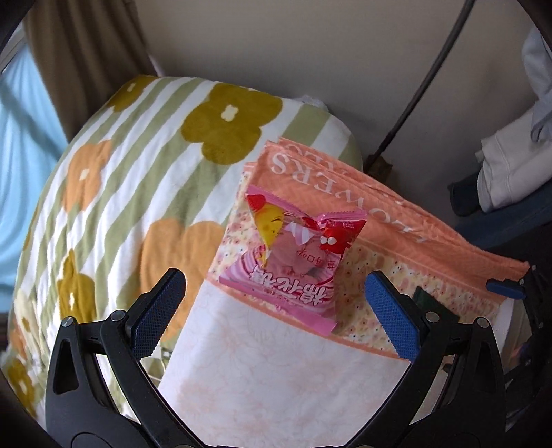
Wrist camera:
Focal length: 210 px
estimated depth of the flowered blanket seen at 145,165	19 inches
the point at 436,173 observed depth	24 inches
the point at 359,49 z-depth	16 inches
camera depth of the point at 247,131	19 inches
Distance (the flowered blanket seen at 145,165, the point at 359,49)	25 inches
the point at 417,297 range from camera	7 inches
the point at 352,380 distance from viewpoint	6 inches
